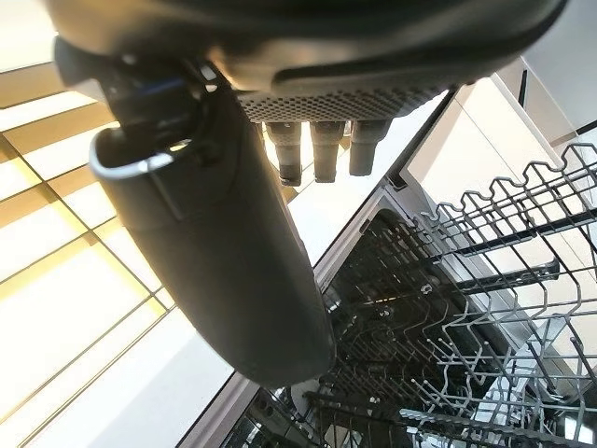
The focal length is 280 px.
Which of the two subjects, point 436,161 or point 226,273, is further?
point 436,161

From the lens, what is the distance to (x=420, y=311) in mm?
562

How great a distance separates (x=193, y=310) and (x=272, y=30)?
0.061 metres

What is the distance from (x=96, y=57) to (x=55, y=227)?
0.829 m

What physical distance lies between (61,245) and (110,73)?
2.666ft

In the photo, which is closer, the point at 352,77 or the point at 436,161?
the point at 352,77

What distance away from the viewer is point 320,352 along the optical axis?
8.7cm

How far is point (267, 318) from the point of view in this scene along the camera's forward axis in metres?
0.072

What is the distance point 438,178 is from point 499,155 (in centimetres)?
41.6

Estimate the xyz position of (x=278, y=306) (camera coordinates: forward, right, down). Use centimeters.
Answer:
(7.2, -0.5, 1.9)

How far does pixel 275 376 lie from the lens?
0.086 m

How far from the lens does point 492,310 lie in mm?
479

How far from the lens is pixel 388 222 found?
1.674 feet

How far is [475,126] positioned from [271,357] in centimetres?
91.6

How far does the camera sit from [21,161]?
2.267 feet

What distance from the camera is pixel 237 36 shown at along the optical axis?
0.050 m

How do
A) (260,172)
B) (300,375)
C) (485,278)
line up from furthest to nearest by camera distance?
(485,278), (300,375), (260,172)

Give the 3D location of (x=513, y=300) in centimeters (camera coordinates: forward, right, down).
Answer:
(46.2, 35.3, 11.0)

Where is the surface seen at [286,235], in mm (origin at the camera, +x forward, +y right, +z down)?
(70, -3, 1)

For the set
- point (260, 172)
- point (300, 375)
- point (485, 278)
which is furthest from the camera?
point (485, 278)

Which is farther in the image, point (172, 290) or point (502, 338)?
point (502, 338)

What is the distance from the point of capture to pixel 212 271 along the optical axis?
62 millimetres

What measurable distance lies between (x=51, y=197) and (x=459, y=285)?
923 millimetres
